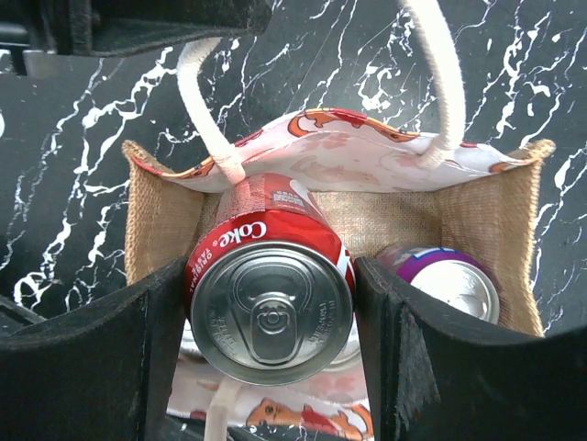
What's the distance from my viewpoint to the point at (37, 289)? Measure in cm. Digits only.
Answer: 32.8
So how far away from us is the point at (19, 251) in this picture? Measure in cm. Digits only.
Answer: 32.8
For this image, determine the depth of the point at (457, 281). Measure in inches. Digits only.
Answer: 8.1
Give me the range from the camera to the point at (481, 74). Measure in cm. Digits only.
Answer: 31.9
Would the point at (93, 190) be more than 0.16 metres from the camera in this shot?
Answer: yes
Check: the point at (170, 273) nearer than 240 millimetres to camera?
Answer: yes
